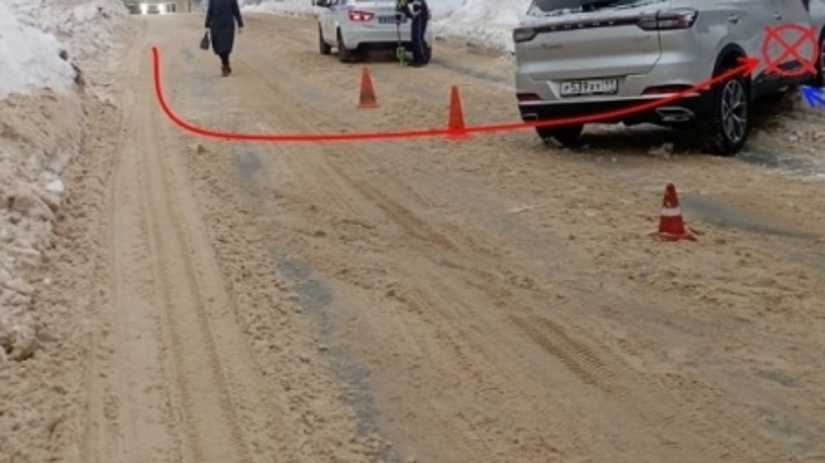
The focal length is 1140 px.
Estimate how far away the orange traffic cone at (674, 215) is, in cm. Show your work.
Edges: (669, 182), (692, 240)
Actual size ≈ 39.7 cm
Apparent size = sqrt((692 - 669)^2 + (240 - 182)^2) = 62 px
Distance from the camera = focal length * actual size / apparent size = 1140 * 39.7 / 62 = 730.0 cm
